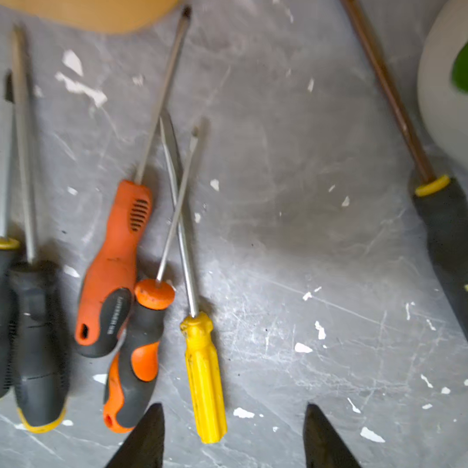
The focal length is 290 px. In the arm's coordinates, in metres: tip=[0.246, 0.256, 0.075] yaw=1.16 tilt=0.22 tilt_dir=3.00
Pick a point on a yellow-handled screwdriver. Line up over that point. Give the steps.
Yellow-handled screwdriver: at (201, 353)
Where the gripper would land: (232, 310)
Offset right in the image ~ -0.016 m
Offset up in the image ~ -0.019 m
Image right, in the arm's axes = (cos(yaw), sin(yaw)) = (cos(1.16), sin(1.16)) = (0.399, 0.917)
Image up, in the arm's axes = (-sin(yaw), cos(yaw)) = (-0.917, 0.399)
Move = offset right * image right + offset up * image up = -0.016 * (0.399, 0.917) + (-0.019) * (-0.917, 0.399) = (0.011, -0.022) m
New position = tip + move = (0.246, 0.256) + (0.011, -0.022) = (0.257, 0.234) m
Length of the move = sqrt(0.011**2 + (-0.022)**2) = 0.025 m
Lined up to begin with (within 0.02 m)? 0.025 >= 0.02, so no
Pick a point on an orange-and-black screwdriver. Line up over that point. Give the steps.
Orange-and-black screwdriver: at (134, 367)
Where the gripper would land: (232, 310)
Offset right in the image ~ -0.051 m
Offset up in the image ~ -0.023 m
Image right, in the arm's axes = (cos(yaw), sin(yaw)) = (cos(1.16), sin(1.16)) = (0.399, 0.917)
Image up, in the arm's axes = (-sin(yaw), cos(yaw)) = (-0.917, 0.399)
Move = offset right * image right + offset up * image up = -0.051 * (0.399, 0.917) + (-0.023) * (-0.917, 0.399) = (0.001, -0.056) m
New position = tip + move = (0.246, 0.256) + (0.001, -0.056) = (0.247, 0.200) m
Length of the move = sqrt(0.001**2 + (-0.056)**2) = 0.056 m
Lined up to begin with (within 0.02 m)? 0.056 >= 0.02, so no
